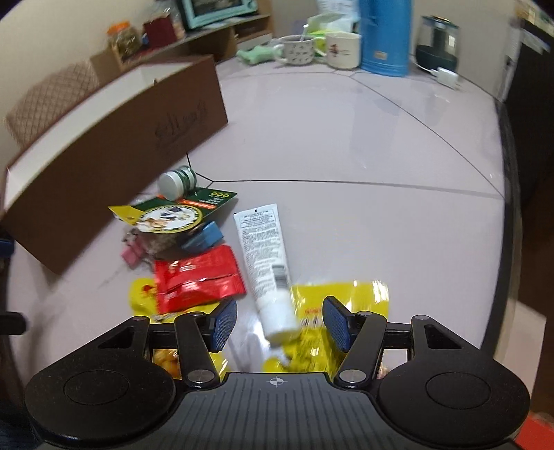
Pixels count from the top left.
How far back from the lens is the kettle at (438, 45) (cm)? About 41.2 cm.
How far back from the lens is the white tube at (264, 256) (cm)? About 21.1 cm.
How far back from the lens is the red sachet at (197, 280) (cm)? About 20.7 cm.
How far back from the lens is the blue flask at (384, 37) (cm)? About 38.6 cm.
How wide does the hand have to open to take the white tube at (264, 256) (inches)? About 1.3 in.
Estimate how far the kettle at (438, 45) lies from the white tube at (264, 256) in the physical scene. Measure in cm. About 68.4 cm.
